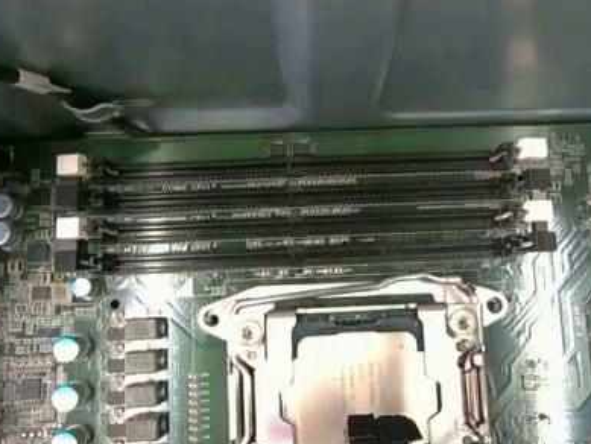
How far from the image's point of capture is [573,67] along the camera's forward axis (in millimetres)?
164

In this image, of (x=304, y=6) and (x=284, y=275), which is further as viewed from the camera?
(x=284, y=275)

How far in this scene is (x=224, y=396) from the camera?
198 mm

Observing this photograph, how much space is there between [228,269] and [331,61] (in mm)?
80

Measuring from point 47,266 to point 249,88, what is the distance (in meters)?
0.09

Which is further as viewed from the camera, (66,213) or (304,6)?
(66,213)

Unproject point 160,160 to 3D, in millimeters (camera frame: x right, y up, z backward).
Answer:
(-46, 21, -208)

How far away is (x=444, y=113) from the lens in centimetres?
20.1

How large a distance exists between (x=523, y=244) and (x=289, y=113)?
88 millimetres

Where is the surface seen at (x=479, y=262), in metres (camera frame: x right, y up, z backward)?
(0.062, -0.014, -0.201)

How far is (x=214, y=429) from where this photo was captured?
19.6 cm

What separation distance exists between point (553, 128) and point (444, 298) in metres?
0.07

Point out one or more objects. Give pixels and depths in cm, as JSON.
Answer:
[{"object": "cpu", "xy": [353, 386], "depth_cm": 19.0}]

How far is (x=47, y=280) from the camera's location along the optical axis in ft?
0.67

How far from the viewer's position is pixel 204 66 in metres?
0.17

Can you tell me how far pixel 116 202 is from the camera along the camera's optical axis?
0.20 m

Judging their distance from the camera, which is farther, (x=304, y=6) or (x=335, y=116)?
(x=335, y=116)

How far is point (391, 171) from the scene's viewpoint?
205 mm
